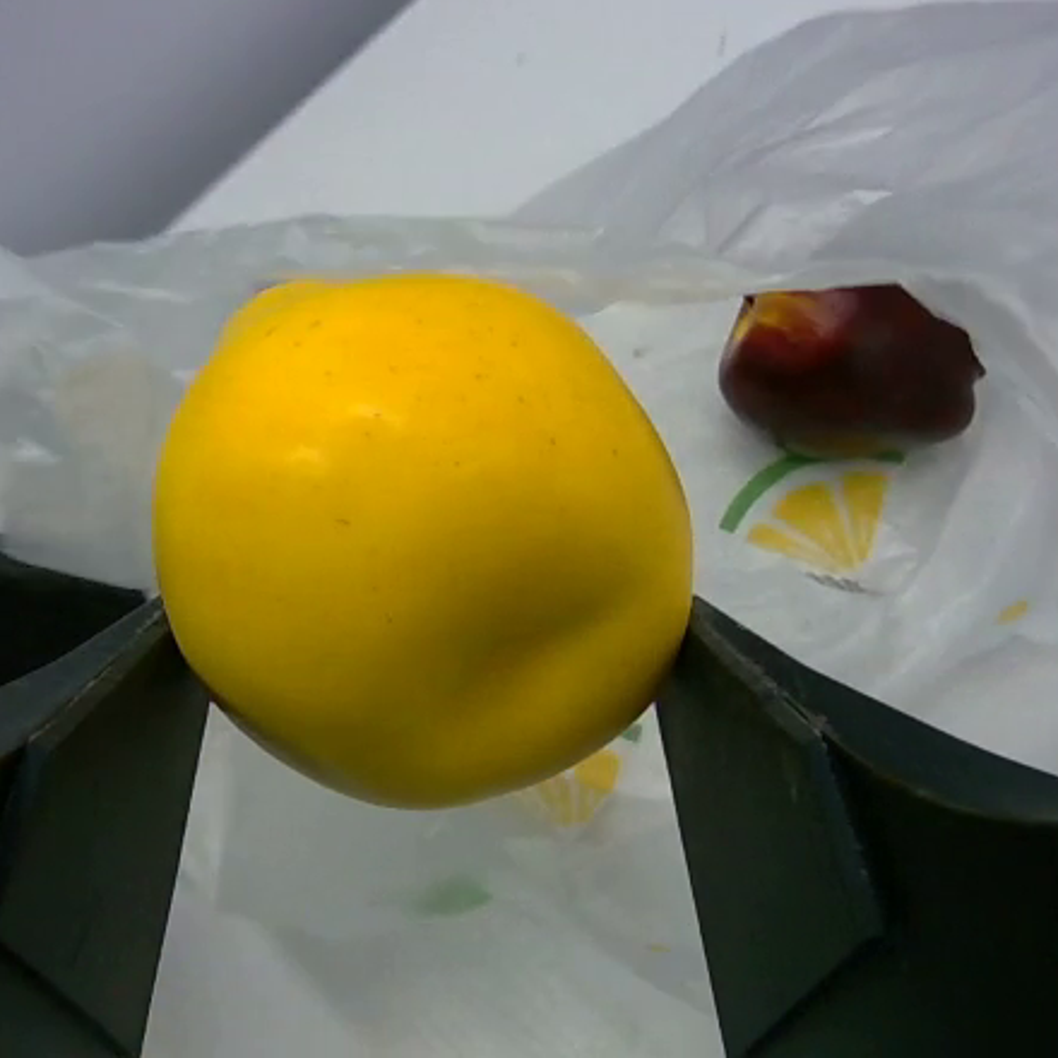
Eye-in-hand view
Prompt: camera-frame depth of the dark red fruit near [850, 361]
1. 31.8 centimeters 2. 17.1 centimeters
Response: 1. 31.8 centimeters

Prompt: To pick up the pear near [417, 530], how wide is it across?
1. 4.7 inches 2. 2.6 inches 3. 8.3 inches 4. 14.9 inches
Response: 2. 2.6 inches

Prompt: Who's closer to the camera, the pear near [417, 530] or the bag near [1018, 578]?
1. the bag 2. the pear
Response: 2. the pear

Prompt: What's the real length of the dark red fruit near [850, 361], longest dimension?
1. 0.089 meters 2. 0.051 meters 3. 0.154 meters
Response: 1. 0.089 meters

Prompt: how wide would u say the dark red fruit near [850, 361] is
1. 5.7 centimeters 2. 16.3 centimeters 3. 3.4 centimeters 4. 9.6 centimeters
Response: 1. 5.7 centimeters

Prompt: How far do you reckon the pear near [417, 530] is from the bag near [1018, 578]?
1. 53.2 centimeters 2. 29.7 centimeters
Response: 2. 29.7 centimeters

